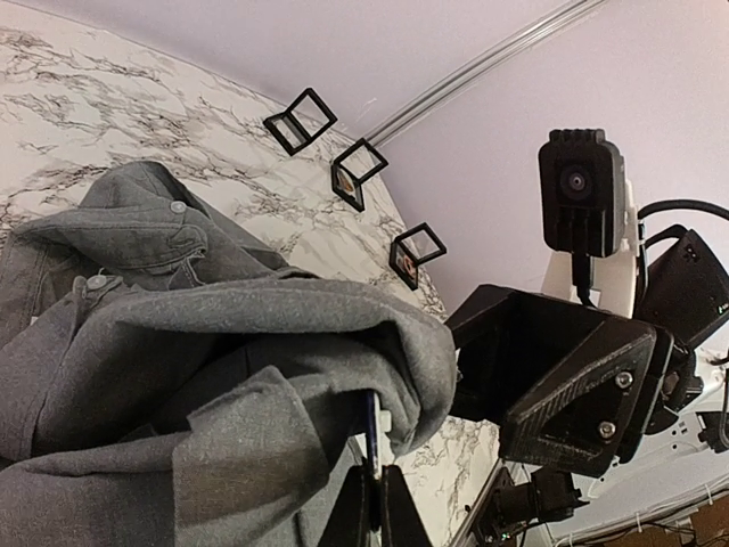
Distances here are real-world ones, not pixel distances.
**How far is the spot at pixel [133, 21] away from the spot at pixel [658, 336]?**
0.593 metres

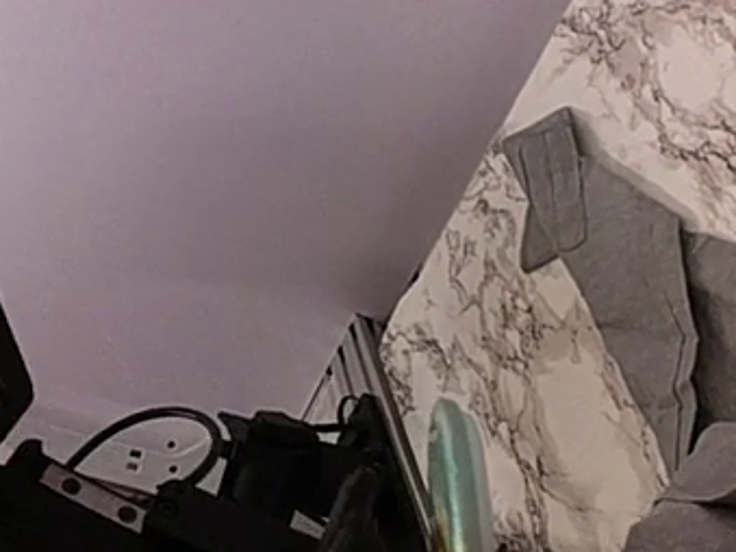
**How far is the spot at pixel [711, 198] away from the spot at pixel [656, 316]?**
0.072 metres

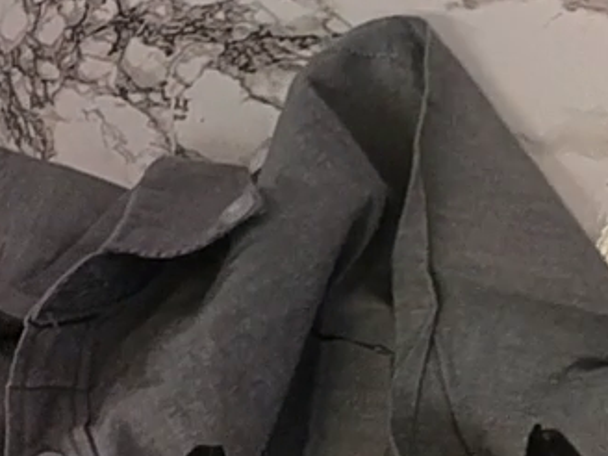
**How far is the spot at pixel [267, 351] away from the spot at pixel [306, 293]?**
0.021 metres

